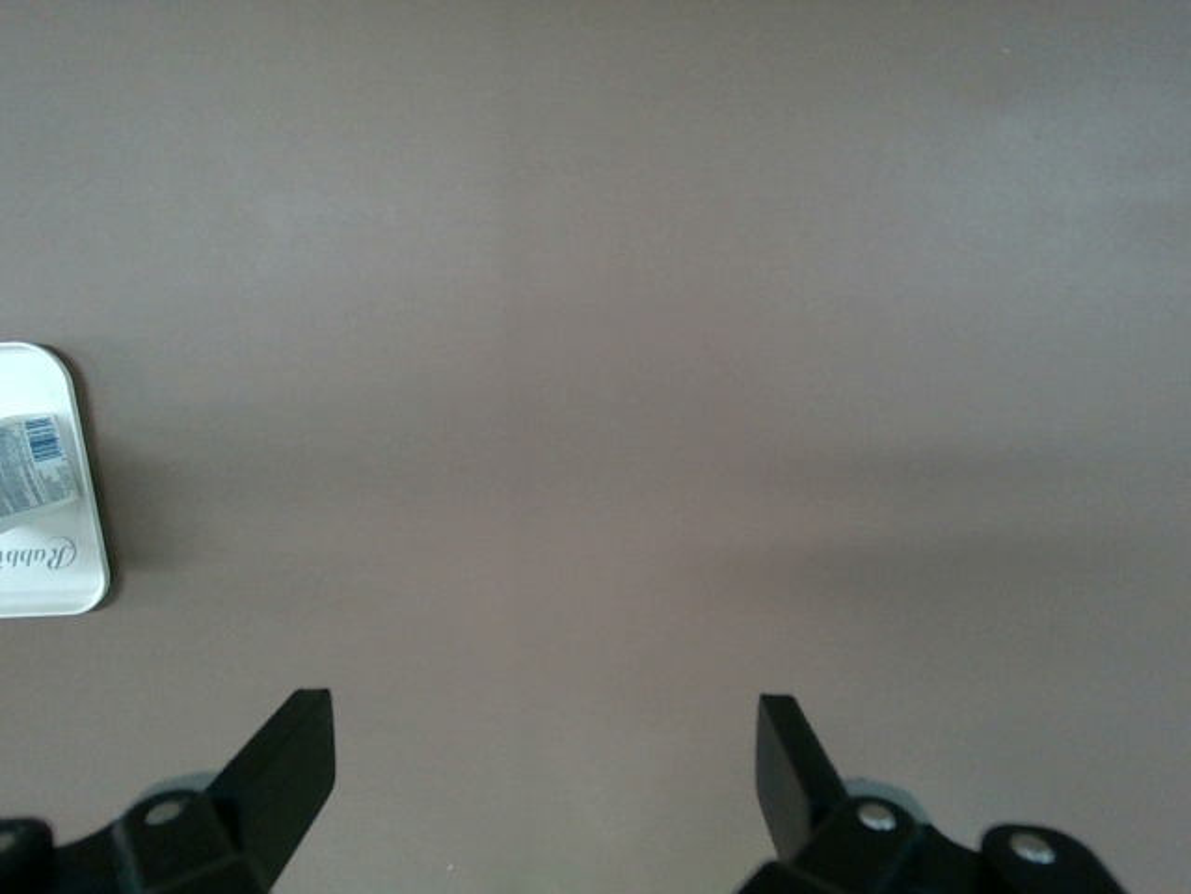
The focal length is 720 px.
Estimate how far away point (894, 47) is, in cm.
49.8
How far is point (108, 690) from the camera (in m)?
0.606
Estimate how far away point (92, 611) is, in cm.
59.1
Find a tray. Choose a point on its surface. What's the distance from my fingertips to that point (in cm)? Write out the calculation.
Where the fingertips would meet: pixel (552, 712), depth ≈ 16.4 cm
Tray: pixel (47, 582), depth ≈ 57.6 cm
Forward = object depth - fingertip depth = 57.6 - 16.4 = 41.2 cm
Right of the fingertips ≈ -43.6 cm
Down from the fingertips ≈ 4.7 cm
Total distance = √(forward² + right² + down²) = √(41.2² + (-43.6)² + 4.7²) = 60.2 cm
